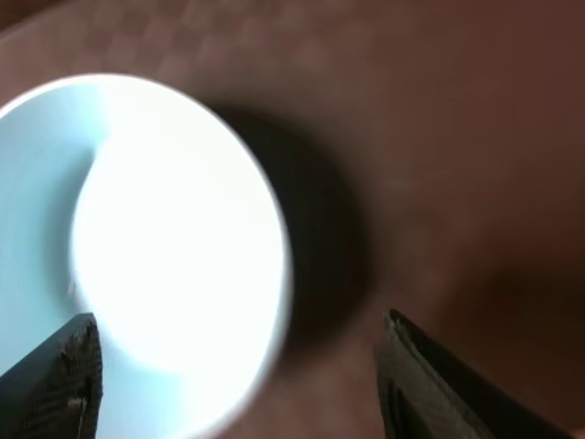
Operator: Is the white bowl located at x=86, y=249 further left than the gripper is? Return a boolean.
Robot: true
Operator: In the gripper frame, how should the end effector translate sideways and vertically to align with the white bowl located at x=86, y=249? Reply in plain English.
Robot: The sideways and vertical offset from the gripper's axis to the white bowl located at x=86, y=249 is 6.3 cm to the left and 2.9 cm down.
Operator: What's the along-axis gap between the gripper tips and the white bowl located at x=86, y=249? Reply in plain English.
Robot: To be level with the white bowl located at x=86, y=249, the gripper must still advance 8.2 cm.
